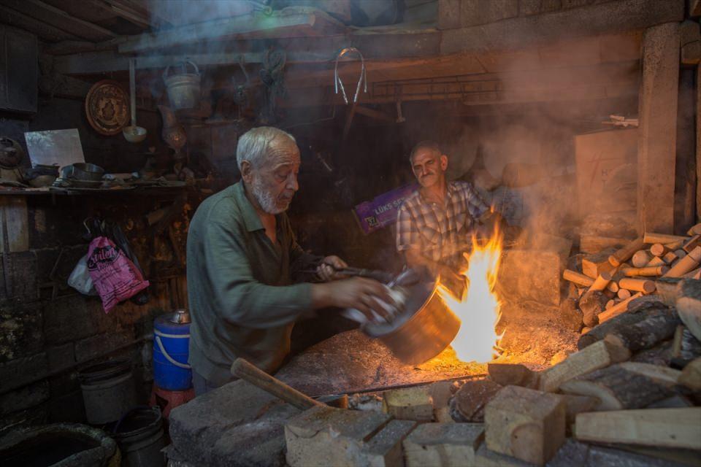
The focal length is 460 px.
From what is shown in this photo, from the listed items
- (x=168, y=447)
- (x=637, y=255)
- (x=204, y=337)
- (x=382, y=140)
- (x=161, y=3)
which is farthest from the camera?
(x=382, y=140)

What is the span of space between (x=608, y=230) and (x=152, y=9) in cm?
537

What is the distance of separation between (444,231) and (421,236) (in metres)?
0.28

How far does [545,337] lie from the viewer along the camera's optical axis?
3.94 metres

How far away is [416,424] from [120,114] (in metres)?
6.26

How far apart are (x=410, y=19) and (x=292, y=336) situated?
466 centimetres

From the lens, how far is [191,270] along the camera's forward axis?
294cm

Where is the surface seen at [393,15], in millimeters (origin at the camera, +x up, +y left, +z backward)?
(2618, -513, -5496)

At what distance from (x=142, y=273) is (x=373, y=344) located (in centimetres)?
390

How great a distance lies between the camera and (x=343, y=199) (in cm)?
800

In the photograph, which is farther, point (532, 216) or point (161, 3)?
point (532, 216)

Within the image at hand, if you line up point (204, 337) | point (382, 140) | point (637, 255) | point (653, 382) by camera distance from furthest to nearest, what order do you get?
point (382, 140) → point (637, 255) → point (204, 337) → point (653, 382)

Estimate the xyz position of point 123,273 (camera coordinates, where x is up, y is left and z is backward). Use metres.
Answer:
(-0.51, 2.90, -5.84)

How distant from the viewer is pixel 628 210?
15.3 feet

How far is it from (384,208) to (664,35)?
453cm

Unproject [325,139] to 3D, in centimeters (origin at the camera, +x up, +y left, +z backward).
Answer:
(164, 44, -794)

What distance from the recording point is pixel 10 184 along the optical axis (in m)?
4.81

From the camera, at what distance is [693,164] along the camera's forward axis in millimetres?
3920

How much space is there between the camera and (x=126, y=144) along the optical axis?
6668 mm

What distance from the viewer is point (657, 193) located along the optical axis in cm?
391

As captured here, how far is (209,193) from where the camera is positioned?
22.7ft

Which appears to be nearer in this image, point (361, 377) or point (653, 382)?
point (653, 382)

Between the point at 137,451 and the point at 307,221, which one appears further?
the point at 307,221
